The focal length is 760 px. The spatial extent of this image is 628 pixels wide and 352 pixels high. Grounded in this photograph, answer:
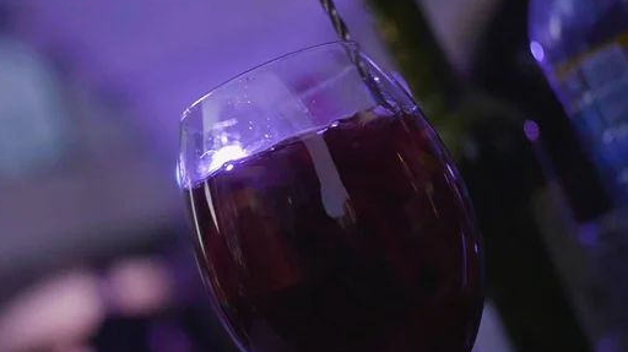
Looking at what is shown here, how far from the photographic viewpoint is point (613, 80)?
60 centimetres

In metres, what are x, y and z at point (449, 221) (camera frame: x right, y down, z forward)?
(0.06, 0.02, 0.36)

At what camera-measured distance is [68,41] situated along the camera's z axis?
184 centimetres

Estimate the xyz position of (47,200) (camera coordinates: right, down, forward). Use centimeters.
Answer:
(-97, 9, 280)

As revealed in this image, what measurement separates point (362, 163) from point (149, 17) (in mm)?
1428

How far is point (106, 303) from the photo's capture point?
2.46 m

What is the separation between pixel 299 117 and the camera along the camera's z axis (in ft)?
1.19

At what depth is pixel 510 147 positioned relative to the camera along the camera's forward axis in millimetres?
604

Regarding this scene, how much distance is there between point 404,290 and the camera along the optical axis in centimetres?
33

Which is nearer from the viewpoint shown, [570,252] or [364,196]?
[364,196]

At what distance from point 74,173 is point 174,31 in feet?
3.93

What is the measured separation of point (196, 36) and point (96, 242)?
1.12m

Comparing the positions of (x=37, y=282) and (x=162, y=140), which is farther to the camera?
(x=37, y=282)

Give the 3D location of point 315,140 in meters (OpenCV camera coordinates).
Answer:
(0.00, -0.02, 0.35)

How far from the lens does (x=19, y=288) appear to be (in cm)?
263

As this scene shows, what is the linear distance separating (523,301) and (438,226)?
0.27 metres

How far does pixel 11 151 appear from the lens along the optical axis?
2.88 m

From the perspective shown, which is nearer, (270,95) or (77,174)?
(270,95)

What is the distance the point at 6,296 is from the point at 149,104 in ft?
3.16

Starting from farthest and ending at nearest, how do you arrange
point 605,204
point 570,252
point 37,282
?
point 37,282 → point 605,204 → point 570,252

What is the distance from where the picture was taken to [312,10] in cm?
158

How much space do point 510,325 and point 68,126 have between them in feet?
7.82

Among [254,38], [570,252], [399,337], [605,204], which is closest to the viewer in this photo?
[399,337]
